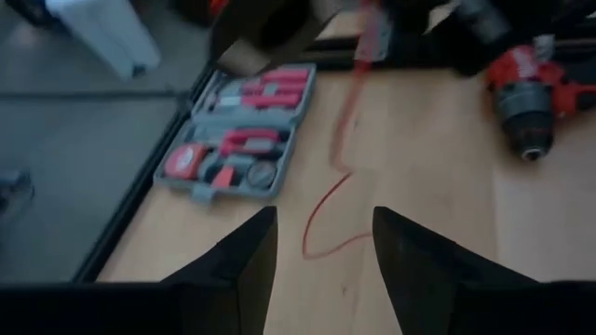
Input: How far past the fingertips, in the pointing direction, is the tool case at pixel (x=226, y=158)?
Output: Roughly 0.328 m.
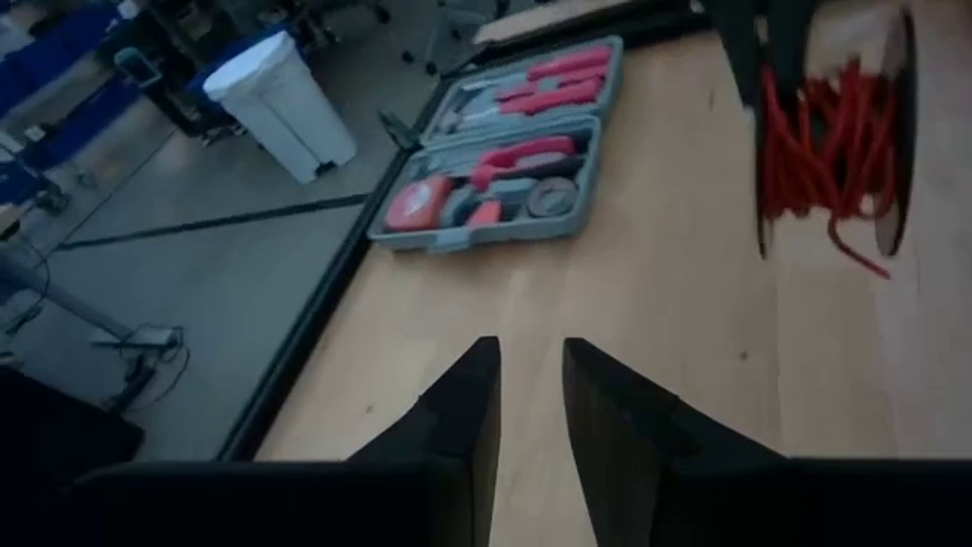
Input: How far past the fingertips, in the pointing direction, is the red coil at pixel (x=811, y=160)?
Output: Roughly 0.040 m.
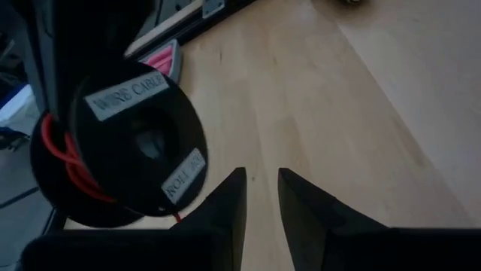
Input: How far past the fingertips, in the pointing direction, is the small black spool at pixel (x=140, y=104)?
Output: Roughly 0.006 m.
